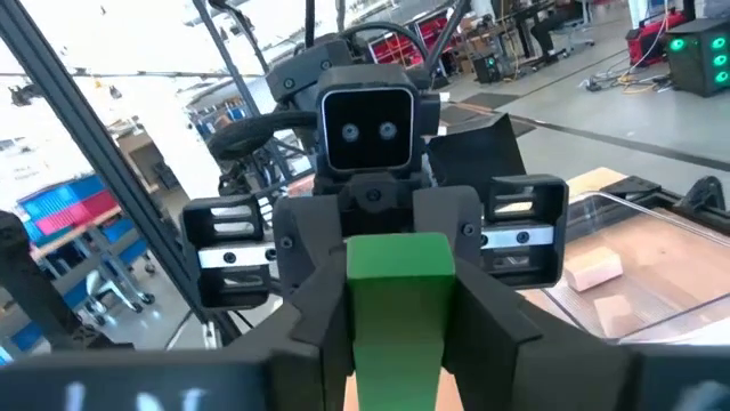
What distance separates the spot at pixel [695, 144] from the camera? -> 2.2 m
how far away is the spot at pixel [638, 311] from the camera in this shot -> 0.4 m
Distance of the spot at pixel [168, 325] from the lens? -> 3.0 m
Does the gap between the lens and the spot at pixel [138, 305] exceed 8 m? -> no
